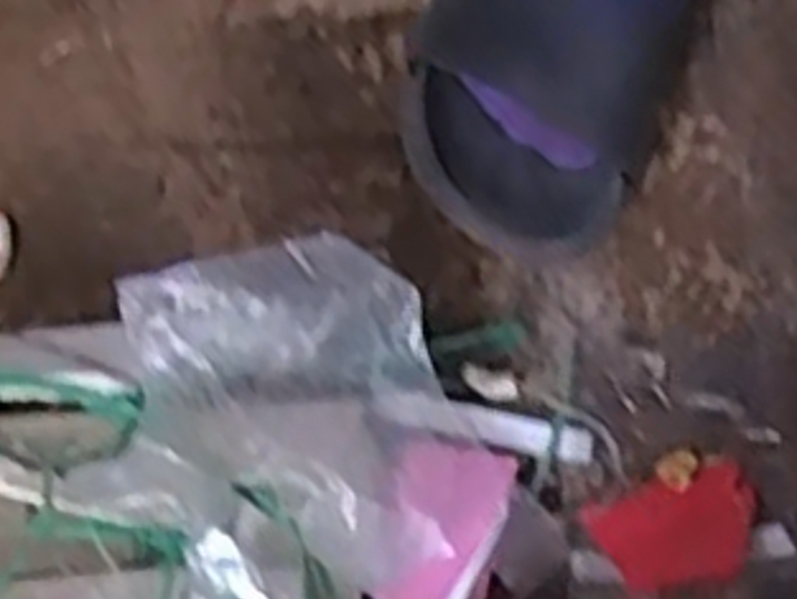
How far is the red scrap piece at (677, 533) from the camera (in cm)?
66.6
